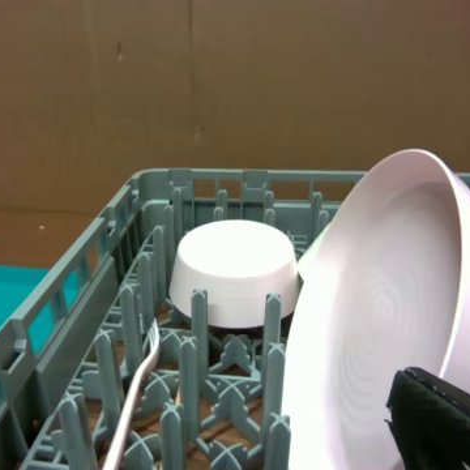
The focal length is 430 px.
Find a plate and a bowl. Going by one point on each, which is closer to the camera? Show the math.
Plate: at (391, 312), depth ≈ 24.2 cm
Bowl: at (233, 268), depth ≈ 32.7 cm
Depths: 24.2 < 32.7
Closer to the camera: plate
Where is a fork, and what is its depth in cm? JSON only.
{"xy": [131, 404], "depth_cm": 28.2}
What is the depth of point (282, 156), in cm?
57.8
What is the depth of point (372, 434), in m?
0.225
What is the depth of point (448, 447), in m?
0.076
